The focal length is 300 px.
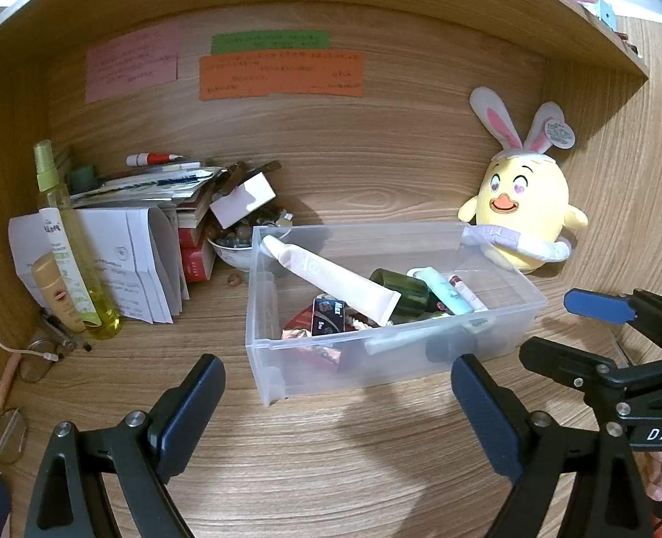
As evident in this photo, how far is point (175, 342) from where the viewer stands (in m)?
0.264

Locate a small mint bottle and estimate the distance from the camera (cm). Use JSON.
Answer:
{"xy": [444, 290], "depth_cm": 28.4}

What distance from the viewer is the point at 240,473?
16.5 cm

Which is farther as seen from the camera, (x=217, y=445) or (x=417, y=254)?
(x=417, y=254)

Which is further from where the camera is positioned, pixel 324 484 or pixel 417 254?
pixel 417 254

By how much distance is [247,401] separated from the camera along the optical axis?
218 millimetres

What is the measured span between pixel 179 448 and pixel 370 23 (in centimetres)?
43.6

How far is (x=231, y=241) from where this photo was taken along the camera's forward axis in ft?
1.049

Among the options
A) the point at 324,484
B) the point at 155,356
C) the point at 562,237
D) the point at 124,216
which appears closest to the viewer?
the point at 324,484

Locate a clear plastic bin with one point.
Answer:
(387, 369)

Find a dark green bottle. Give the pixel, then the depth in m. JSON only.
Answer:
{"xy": [404, 292], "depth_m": 0.273}

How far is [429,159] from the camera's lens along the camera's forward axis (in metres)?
0.404

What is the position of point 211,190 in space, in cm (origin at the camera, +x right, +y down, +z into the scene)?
(-13.7, -9.1, 31.2)

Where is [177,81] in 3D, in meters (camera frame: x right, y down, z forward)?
(-0.197, -0.239, 0.282)

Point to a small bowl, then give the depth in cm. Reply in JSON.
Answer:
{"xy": [236, 254], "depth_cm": 32.1}

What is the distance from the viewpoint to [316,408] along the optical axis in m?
0.217

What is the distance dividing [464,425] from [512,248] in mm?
232

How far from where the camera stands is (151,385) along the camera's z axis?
21.8cm

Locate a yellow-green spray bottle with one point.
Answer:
[65, 249]

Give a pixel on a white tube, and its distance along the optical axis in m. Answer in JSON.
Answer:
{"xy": [334, 273], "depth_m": 0.268}

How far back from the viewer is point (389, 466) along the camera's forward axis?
175 mm

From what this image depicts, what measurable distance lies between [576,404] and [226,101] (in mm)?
529

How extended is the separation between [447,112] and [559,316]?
0.329 meters
